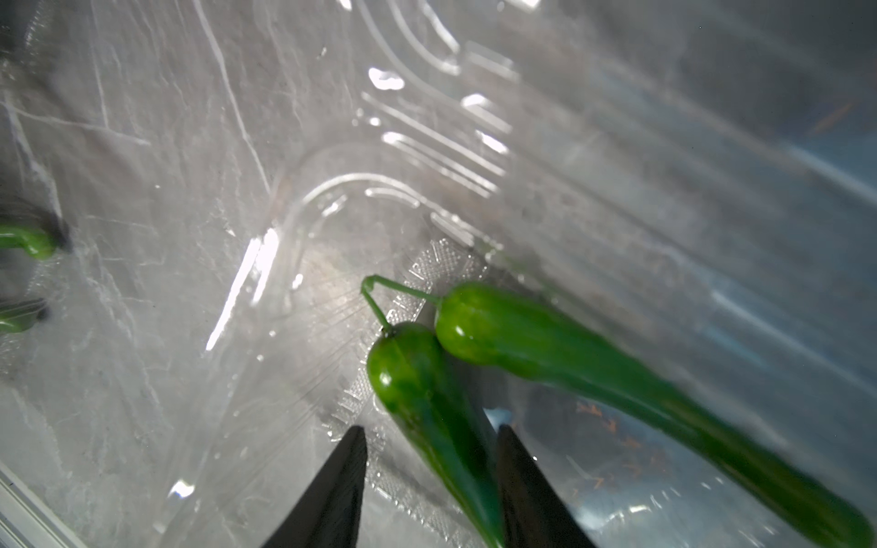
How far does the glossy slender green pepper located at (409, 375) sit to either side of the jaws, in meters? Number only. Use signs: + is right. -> -0.006
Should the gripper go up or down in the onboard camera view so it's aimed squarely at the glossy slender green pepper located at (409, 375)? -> up
